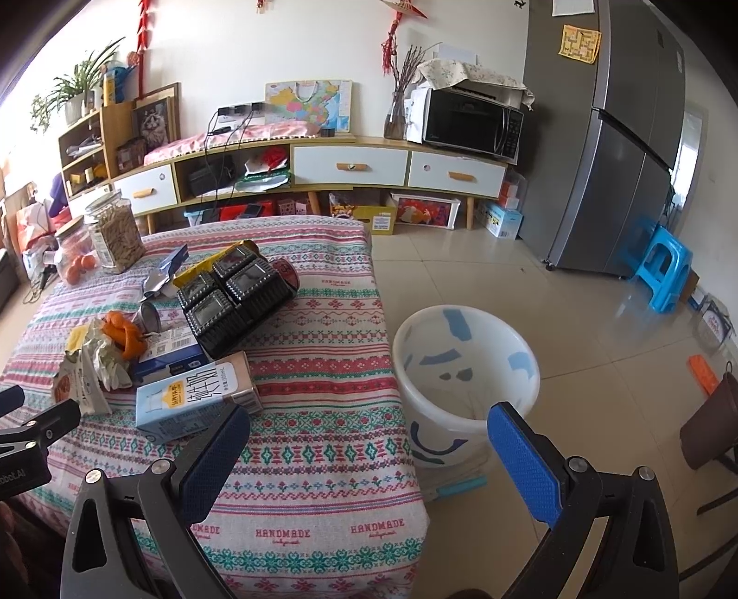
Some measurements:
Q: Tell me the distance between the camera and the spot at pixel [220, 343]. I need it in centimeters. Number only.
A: 23.9
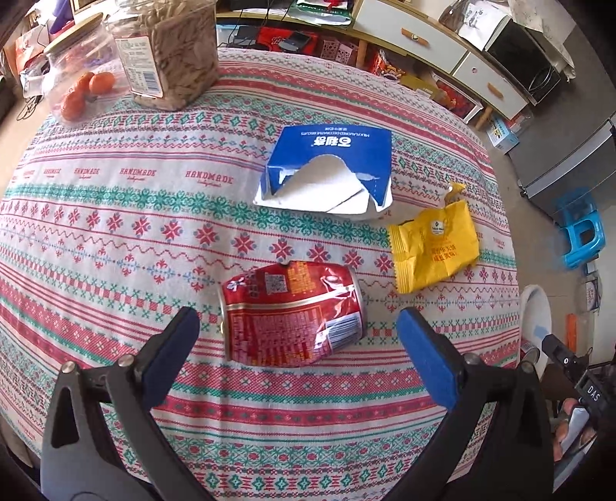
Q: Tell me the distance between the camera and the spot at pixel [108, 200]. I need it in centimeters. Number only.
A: 15.6
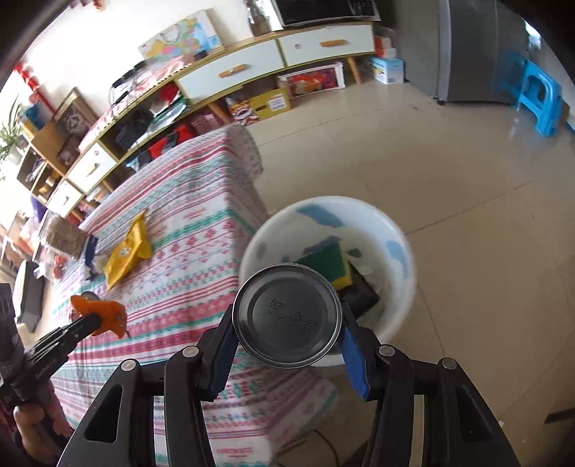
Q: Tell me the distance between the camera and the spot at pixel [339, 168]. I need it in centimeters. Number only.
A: 68.5
